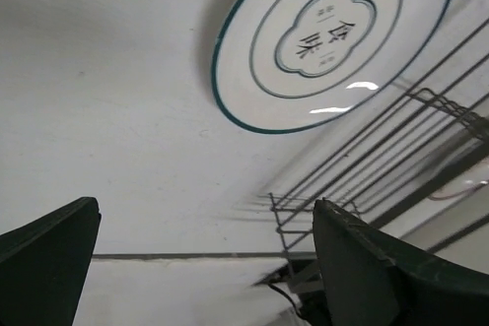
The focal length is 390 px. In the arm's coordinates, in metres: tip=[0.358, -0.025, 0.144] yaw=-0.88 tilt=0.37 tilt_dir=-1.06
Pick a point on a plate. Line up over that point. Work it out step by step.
Plate: at (348, 3)
Where the gripper would land: (127, 19)
Gap right in the image ≈ 0.147 m
Gap up in the image ≈ -0.019 m (measured parallel to the ground, though from here the point appears above the landing spot)
Image right, in the arm's axes = (cos(yaw), sin(yaw)) = (cos(-0.88), sin(-0.88)) = (0.637, -0.771)
Image up, in the arm's axes = (-sin(yaw), cos(yaw)) = (0.771, 0.637)
Move = gap right × image right + gap up × image up = 0.147 × (0.637, -0.771) + (-0.019) × (0.771, 0.637) = (0.079, -0.125) m
New position = tip + move = (0.358, -0.025) + (0.079, -0.125) = (0.437, -0.150) m
Distance to move = √(0.079² + (-0.125)²) = 0.148 m
Lined up already (within 0.02 m)? 0.148 ≥ 0.02, so no
